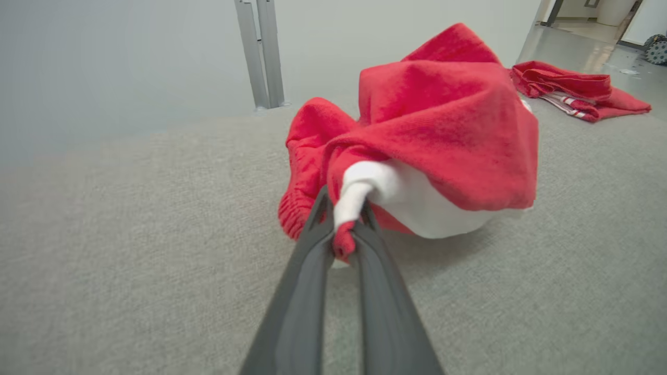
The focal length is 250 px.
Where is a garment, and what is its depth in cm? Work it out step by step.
Position in the image: (580, 92)
Endpoints: (575, 115), (583, 74)
Size in the image = √((583 - 575)² + (115 - 74)²) = 42 px
Real size ≈ 6.0 cm
Distance = focal length · real size / size in the image = 250 · 6.0 / 42 = 35.7 cm
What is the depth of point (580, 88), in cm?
35.4
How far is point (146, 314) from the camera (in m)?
0.141
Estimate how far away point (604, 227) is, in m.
0.201
